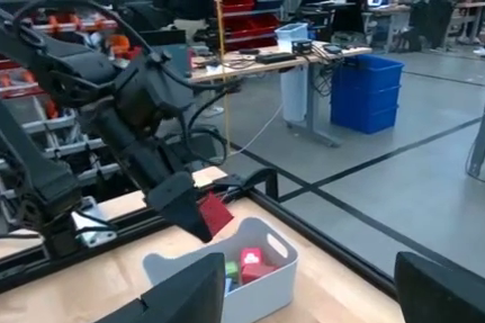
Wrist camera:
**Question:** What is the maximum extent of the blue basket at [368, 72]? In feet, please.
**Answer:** 2

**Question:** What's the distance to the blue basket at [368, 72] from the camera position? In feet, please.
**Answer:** 10

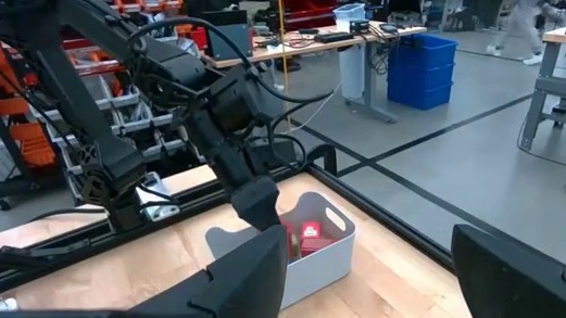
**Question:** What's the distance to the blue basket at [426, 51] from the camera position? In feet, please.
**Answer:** 10

